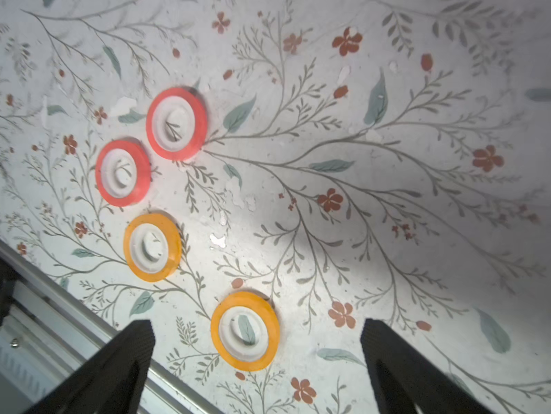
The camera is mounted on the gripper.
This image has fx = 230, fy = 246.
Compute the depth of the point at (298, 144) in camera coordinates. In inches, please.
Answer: It's 6.5 inches away.
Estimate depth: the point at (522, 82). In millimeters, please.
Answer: 138 millimeters or so.
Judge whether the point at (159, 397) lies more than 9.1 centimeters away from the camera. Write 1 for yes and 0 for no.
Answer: 1
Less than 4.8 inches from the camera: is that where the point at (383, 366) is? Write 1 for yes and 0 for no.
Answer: 1
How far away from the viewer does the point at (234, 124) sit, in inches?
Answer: 6.9 inches.
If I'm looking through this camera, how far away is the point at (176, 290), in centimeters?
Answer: Looks like 19.6 centimeters.
